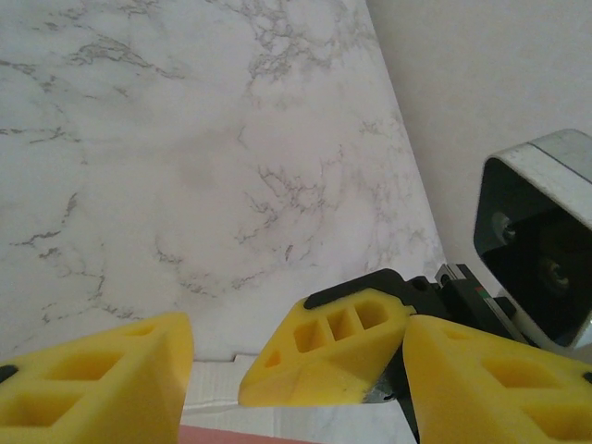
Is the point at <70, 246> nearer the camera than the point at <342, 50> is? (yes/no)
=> Yes.
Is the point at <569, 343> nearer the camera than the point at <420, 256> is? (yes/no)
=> Yes.
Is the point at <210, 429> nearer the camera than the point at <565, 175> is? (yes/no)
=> No.
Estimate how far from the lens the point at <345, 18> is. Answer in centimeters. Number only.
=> 46.3
